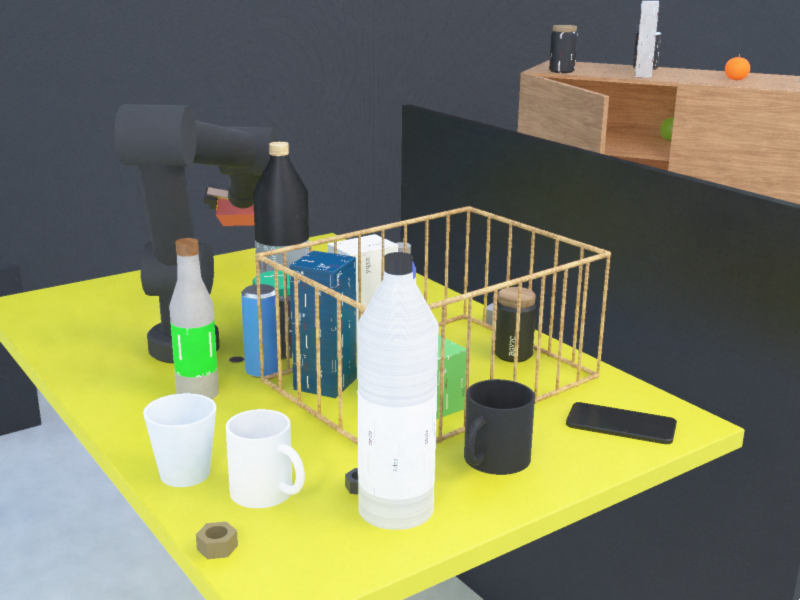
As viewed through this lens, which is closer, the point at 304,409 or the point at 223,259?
the point at 304,409

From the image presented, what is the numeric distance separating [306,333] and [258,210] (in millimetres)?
268

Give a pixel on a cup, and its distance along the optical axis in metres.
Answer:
(182, 442), 1.149 metres

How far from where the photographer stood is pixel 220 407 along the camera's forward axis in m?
1.374

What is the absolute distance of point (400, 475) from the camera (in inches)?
42.42

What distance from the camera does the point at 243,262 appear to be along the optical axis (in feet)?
6.411

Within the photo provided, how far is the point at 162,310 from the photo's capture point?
1.508 metres

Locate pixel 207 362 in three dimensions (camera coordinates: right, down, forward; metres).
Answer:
(-0.271, 0.088, 1.373)

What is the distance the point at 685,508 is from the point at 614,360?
0.286m

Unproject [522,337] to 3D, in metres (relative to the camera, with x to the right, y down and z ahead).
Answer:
(0.189, 0.058, 1.503)

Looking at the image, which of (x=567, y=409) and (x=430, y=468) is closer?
(x=430, y=468)

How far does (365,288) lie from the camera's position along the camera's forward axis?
1560mm

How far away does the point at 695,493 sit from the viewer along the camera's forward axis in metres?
1.684

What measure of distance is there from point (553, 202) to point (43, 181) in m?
2.144

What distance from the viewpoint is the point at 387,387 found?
1.039 metres

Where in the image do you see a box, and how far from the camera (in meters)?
(343,282), 1.367 meters

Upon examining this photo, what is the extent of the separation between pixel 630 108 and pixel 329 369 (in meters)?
2.019

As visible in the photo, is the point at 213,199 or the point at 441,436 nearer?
the point at 441,436

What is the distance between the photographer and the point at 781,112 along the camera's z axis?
8.635 feet
